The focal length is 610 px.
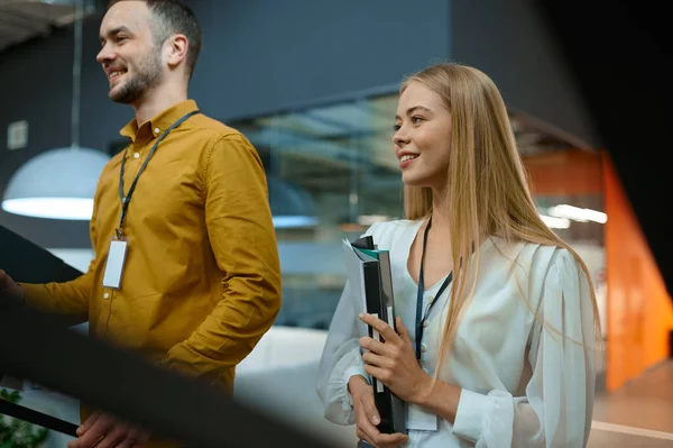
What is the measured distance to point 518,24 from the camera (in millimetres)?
4801

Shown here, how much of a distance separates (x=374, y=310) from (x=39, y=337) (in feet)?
2.56

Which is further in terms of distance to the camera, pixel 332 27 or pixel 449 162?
pixel 332 27

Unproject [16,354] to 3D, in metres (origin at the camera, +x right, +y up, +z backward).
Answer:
(-0.14, -0.06, -0.27)

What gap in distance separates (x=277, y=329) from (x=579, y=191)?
3.23 meters

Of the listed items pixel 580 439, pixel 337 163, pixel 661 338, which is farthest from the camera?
pixel 661 338

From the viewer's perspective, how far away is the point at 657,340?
781cm

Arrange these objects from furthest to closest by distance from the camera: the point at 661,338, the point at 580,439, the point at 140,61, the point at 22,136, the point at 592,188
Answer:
the point at 661,338 → the point at 592,188 → the point at 22,136 → the point at 140,61 → the point at 580,439

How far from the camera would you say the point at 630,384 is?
630 centimetres

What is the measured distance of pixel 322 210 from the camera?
15.5 ft

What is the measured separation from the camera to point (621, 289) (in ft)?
20.4

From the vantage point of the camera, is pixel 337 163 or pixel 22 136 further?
pixel 337 163

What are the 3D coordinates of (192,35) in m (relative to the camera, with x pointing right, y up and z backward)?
(-0.33, 0.42, -1.38)

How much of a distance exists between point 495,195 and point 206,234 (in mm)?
573

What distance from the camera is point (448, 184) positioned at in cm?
122

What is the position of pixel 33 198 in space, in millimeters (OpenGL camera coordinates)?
(-1610, 137, -3252)

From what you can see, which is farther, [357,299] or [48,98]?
[48,98]

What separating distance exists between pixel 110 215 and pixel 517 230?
831 mm

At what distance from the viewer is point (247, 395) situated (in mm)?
311

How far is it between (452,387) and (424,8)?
3470 mm

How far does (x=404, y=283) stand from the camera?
47.4 inches

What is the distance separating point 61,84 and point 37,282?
388 centimetres

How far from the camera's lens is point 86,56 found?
13.2ft
